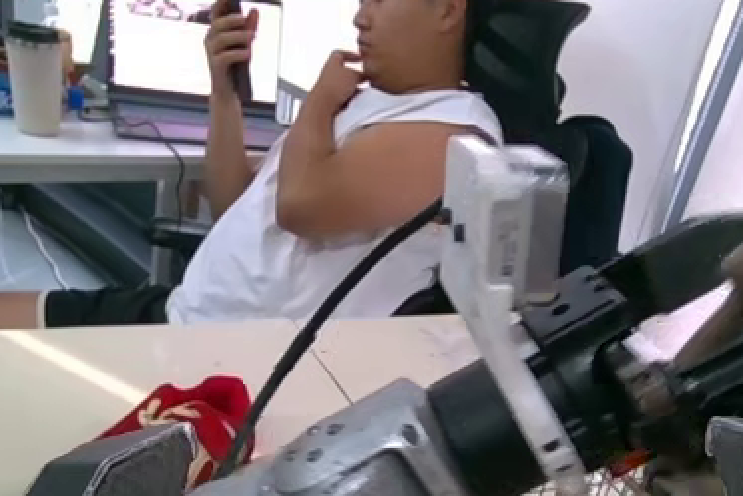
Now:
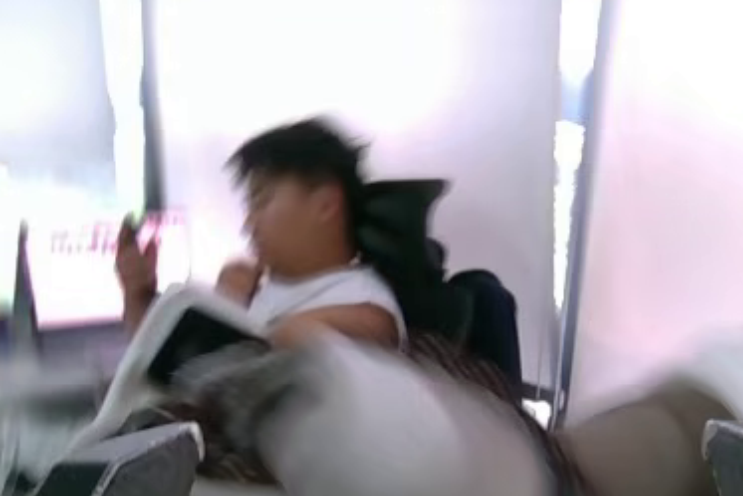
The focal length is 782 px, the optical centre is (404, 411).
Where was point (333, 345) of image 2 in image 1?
moved
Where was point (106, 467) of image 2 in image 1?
on the gripper
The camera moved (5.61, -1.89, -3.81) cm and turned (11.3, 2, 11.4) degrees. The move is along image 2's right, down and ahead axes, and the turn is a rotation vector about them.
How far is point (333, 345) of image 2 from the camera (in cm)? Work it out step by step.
Match in image 1: it moved, so can't triangulate
Depth by eye ~ 19.3 cm
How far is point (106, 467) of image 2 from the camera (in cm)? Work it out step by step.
Match in image 1: it moves with the camera, so can't triangulate
Depth by eye ~ 7.8 cm
